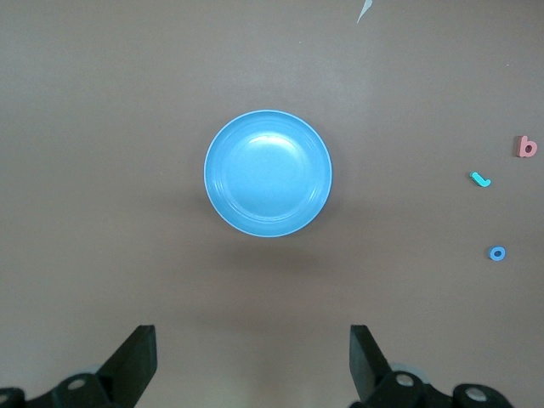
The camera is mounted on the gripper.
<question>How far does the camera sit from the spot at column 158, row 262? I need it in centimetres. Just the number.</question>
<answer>57.1</answer>
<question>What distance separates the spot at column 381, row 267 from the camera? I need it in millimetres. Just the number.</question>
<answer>558</answer>
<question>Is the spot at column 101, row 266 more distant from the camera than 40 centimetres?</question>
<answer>yep</answer>
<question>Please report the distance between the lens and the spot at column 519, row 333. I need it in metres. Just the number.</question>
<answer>0.576</answer>
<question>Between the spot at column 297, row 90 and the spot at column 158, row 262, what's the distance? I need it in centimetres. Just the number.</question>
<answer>36.8</answer>
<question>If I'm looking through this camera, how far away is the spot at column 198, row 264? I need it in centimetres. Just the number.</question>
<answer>56.9</answer>
